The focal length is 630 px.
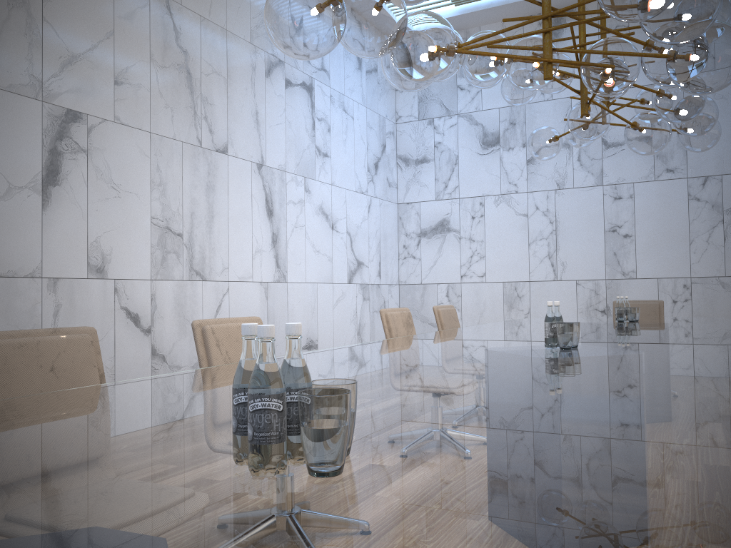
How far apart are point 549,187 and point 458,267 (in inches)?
67.0

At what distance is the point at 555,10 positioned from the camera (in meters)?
2.88

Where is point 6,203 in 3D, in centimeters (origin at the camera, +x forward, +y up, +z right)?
(422, 47, -240)

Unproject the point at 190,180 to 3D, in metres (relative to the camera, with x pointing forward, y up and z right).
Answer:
(5.77, 0.86, -1.60)

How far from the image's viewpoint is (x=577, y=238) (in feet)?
28.0

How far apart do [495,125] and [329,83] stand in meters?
2.57

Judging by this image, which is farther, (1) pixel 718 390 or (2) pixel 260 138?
(2) pixel 260 138

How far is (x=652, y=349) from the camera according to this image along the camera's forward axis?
107 inches

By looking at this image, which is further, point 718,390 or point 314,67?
point 314,67

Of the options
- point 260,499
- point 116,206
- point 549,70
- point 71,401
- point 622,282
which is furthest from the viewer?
point 622,282

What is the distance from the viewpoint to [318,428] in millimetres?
873

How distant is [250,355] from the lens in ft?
3.15

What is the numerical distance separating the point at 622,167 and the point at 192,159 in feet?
18.2

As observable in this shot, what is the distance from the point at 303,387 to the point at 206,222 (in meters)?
5.24

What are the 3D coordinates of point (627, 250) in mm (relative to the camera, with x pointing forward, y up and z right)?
(8245, 302, 3417)

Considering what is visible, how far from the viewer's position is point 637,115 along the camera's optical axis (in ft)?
13.4

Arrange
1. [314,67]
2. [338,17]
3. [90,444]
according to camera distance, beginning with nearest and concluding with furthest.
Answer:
[90,444] → [338,17] → [314,67]

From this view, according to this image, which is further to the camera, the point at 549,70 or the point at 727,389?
the point at 549,70

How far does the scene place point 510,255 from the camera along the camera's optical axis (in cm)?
895

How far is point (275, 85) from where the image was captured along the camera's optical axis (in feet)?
23.0

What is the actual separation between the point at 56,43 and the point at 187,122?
1.36m

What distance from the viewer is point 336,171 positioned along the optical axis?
8144 mm

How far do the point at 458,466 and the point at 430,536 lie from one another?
279mm
